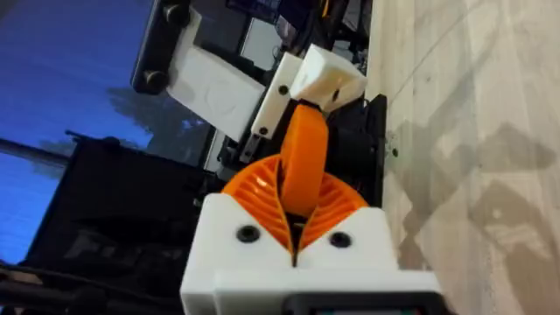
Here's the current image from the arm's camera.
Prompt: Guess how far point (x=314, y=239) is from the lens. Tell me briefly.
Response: In camera coordinates, point (x=314, y=239) has a depth of 15 cm.

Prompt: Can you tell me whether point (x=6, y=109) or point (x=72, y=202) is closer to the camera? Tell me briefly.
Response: Measured from the camera, the closer of point (x=6, y=109) and point (x=72, y=202) is point (x=72, y=202).

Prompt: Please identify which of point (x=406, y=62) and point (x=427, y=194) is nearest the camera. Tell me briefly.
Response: Between point (x=406, y=62) and point (x=427, y=194), the one that comes first in depth is point (x=427, y=194).

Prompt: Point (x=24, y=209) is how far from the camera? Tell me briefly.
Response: Looking through the camera, point (x=24, y=209) is about 201 cm away.

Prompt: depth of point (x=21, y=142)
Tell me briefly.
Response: Point (x=21, y=142) sits 211 cm from the camera.

